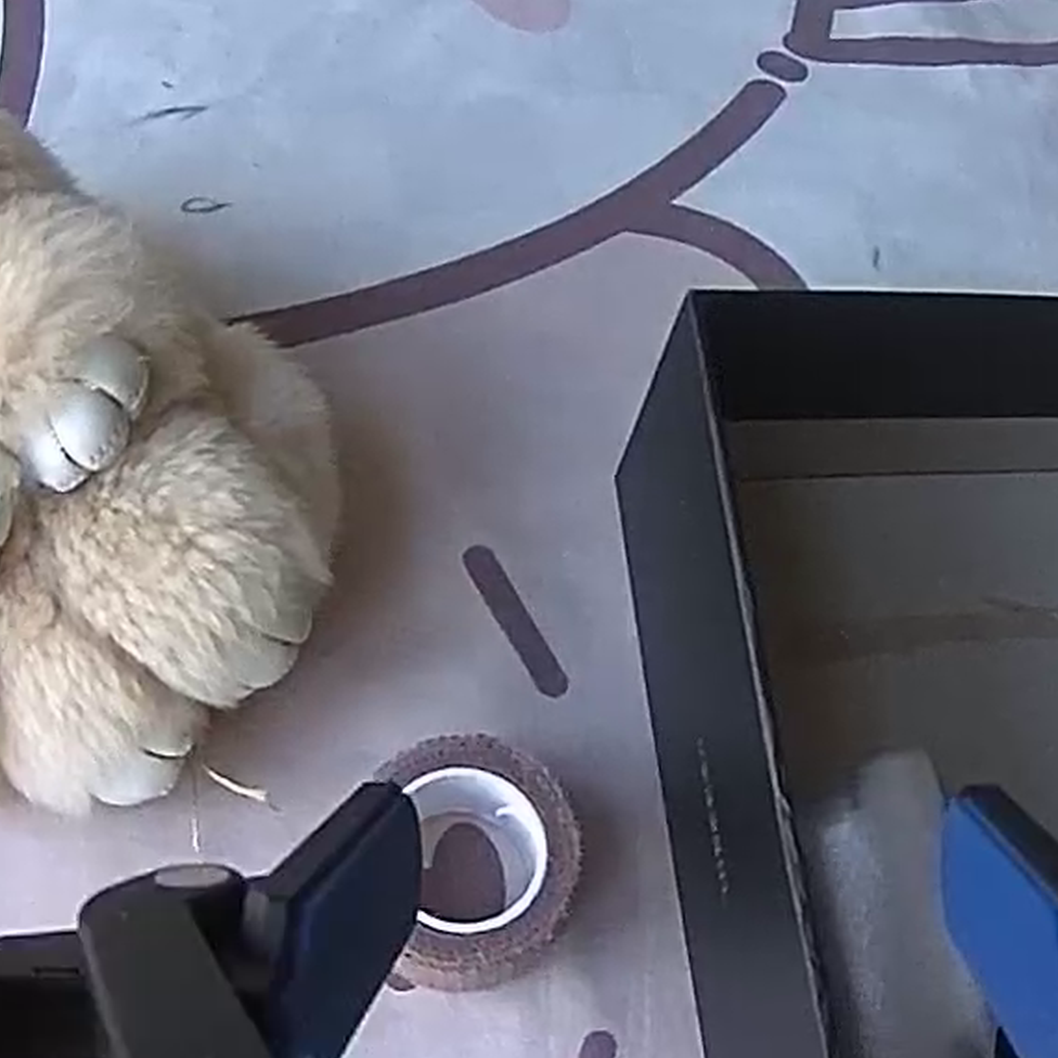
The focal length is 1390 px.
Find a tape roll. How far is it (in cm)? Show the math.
Location: (494, 819)
Edges: (475, 735), (494, 984)
Span in the image = √((494 − 475)² + (984 − 735)²) = 250 px
Actual span ≈ 4.4 cm
Depth = focal length × actual span / span in the image = 1390 × 4.4 / 250 = 24.5 cm
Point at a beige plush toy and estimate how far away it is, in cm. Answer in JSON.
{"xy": [60, 500], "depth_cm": 22.1}
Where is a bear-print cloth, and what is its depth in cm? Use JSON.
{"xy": [463, 23], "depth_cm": 36.5}
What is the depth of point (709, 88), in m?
0.373
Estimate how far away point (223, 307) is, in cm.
30.5
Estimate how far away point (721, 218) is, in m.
0.349
